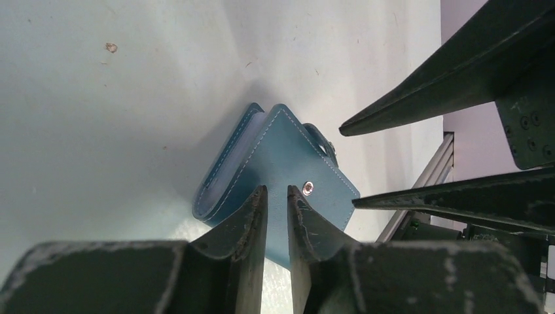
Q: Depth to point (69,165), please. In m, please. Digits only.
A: 0.106
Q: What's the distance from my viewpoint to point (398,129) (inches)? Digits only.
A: 14.1
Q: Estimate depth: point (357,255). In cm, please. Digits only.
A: 3.2
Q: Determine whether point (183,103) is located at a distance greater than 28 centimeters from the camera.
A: no
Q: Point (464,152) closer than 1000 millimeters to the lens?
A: yes
